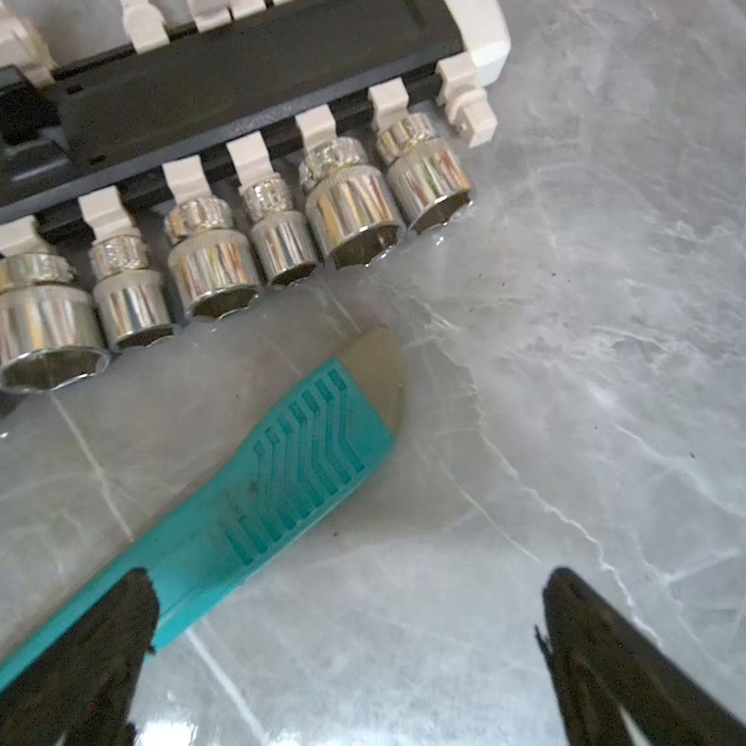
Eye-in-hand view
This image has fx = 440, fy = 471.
1. Would you need to slide right to line up with the teal art knife near 266,497?
No.
2. How far does the hand need to go straight ahead to be even with the teal art knife near 266,497?
About 0.034 meters.
